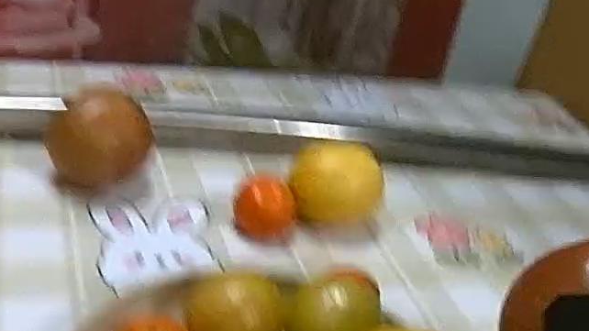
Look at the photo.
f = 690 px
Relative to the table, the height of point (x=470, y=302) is 0.0in.
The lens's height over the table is 9.3in.
